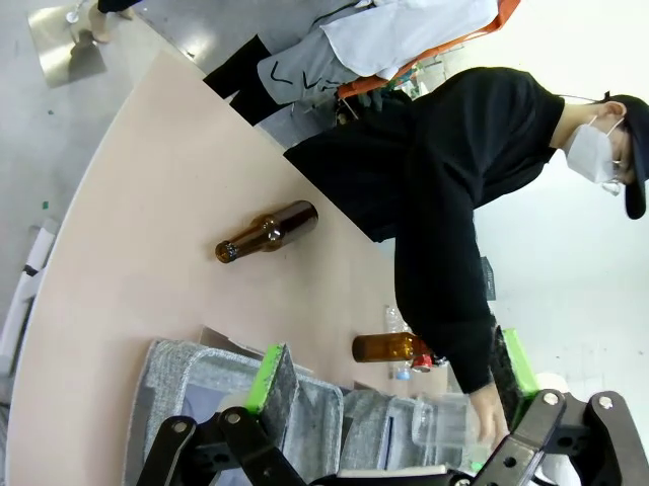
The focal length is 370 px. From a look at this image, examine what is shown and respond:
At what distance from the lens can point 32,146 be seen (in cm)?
90.2

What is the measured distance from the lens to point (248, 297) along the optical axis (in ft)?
1.60

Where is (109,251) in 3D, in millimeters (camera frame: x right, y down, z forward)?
(-219, 3, 329)

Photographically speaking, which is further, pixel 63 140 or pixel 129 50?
pixel 129 50

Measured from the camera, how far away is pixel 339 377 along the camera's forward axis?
2.076 feet

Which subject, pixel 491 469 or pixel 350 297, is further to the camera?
pixel 350 297

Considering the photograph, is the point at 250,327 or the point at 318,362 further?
the point at 318,362

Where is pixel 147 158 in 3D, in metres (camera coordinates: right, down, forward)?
(-0.207, -0.105, 0.387)

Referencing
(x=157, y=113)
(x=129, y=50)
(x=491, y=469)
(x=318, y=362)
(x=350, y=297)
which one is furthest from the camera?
(x=129, y=50)

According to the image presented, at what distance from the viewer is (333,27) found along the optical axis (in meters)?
0.98

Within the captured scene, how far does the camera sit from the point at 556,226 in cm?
277.0

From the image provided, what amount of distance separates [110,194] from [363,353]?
1.715 feet

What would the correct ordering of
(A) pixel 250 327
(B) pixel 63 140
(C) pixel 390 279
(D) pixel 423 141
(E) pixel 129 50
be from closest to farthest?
(A) pixel 250 327
(D) pixel 423 141
(C) pixel 390 279
(B) pixel 63 140
(E) pixel 129 50

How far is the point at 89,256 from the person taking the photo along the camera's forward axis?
310 millimetres

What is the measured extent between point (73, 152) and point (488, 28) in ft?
4.78

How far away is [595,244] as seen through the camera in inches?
107.27

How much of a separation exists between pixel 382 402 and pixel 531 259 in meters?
3.21

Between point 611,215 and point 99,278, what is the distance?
3.46 m

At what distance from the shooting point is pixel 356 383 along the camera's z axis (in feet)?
2.23

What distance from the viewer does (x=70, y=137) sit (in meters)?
1.03

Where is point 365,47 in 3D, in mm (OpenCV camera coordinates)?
(126, -619, 1008)

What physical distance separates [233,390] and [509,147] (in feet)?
2.04

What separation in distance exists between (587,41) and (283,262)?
2.24m
